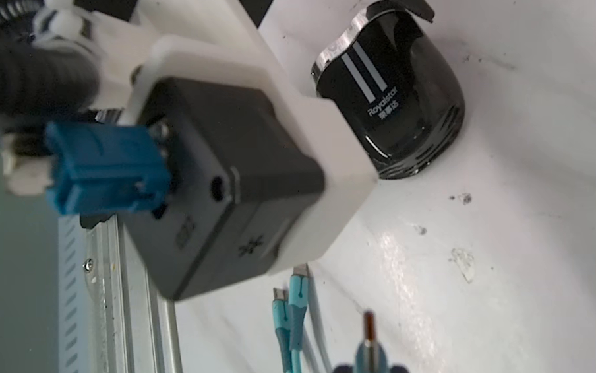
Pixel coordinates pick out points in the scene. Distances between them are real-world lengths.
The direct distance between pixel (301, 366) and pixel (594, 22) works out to 189 millimetres.
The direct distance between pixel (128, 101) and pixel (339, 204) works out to 46 millimetres.
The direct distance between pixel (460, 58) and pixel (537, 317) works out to 105 millimetres.
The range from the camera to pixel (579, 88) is 149 millimetres.
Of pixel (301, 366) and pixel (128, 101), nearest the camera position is pixel (128, 101).
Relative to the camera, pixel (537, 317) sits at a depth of 149 millimetres.
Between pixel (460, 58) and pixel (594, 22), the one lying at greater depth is pixel (460, 58).
